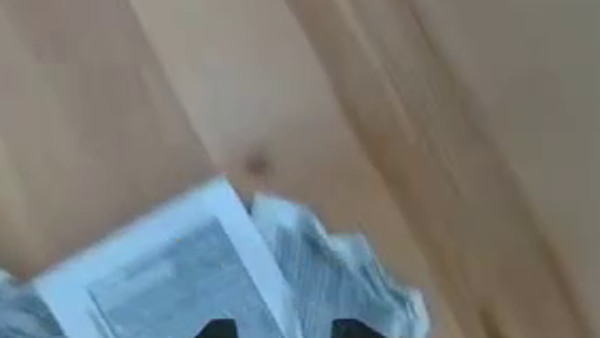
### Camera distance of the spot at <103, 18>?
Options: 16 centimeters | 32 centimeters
16 centimeters

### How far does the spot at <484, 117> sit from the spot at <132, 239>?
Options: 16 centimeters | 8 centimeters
8 centimeters

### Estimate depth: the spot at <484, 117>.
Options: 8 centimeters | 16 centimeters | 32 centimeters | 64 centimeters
16 centimeters

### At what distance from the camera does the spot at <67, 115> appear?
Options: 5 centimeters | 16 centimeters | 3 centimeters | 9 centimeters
16 centimeters

